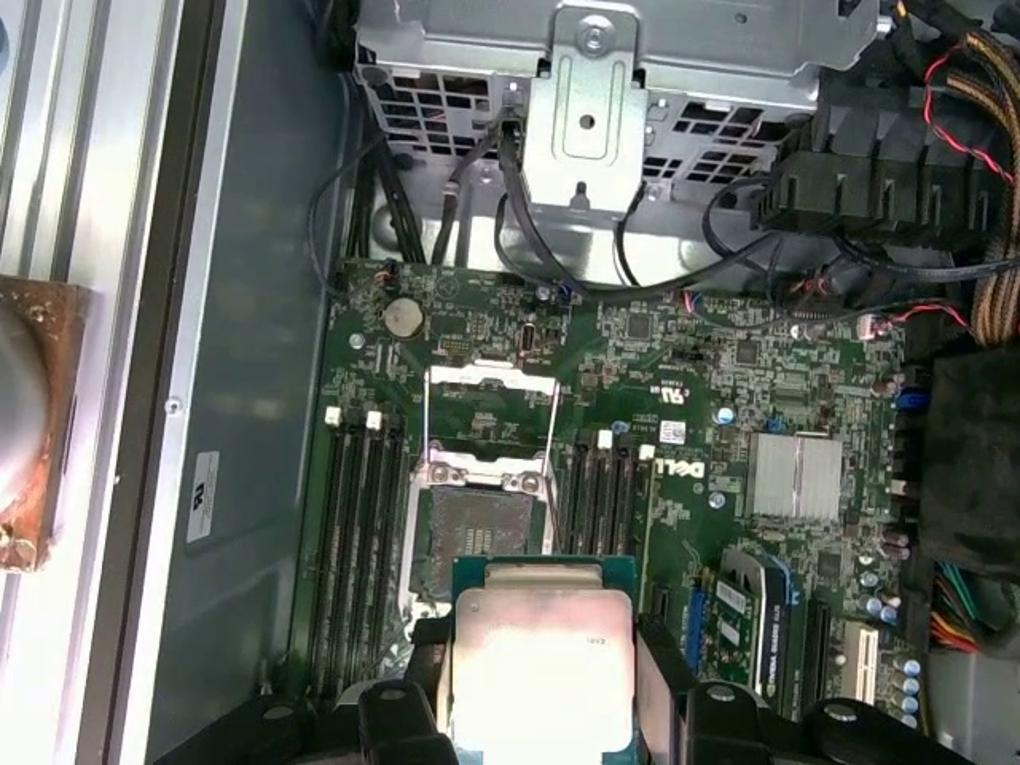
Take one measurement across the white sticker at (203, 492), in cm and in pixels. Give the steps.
Real size ≈ 2.9 cm
Edge pixels: (198, 538), (208, 453)
Size in the image = √((208 - 198)² + (538 - 453)²) = 86 px
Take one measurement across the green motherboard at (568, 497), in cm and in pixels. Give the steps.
Real size ≈ 29.8 cm
Edge pixels: (307, 478), (883, 521)
Size in the image = √((883 - 307)² + (521 - 478)²) = 578 px
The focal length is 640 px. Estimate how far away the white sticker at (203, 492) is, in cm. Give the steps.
Depth = focal length · real size / size in the image = 640 · 2.9 / 86 = 21.6 cm
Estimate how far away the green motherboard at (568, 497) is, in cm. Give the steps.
Depth = focal length · real size / size in the image = 640 · 29.8 / 578 = 33.0 cm
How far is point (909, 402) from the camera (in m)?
0.324
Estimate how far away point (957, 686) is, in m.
0.303
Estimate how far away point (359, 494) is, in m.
0.323
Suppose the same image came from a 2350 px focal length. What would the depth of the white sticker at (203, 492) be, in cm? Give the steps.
Depth = focal length · real size / size in the image = 2350 · 2.9 / 86 = 79.2 cm
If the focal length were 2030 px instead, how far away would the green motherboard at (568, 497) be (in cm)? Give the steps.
Depth = focal length · real size / size in the image = 2030 · 29.8 / 578 = 104.7 cm
